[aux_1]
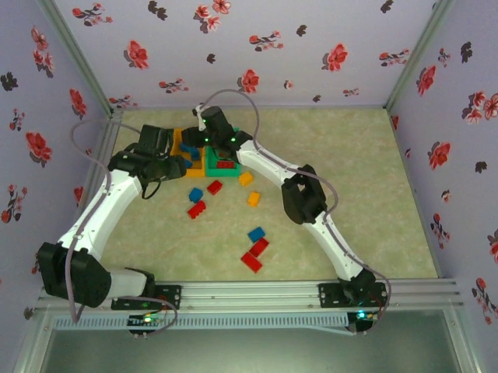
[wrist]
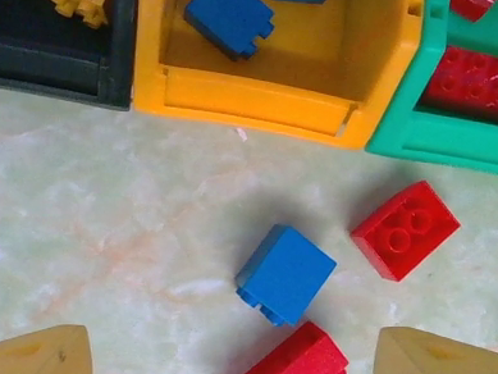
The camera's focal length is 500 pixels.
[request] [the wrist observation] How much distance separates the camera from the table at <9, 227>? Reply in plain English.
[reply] 0.261 m, roughly.
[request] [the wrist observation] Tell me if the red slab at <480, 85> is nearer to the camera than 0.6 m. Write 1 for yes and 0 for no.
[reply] 1
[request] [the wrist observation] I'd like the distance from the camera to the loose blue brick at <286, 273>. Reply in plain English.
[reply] Estimated at 0.251 m.
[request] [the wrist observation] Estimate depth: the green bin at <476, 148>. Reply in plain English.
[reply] Looks like 0.263 m.
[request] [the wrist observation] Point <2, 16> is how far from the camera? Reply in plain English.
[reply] Somewhere near 0.261 m.
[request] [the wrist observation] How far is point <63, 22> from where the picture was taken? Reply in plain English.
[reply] Looks like 0.267 m.
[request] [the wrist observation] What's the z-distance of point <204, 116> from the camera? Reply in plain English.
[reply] 0.247 m, roughly.
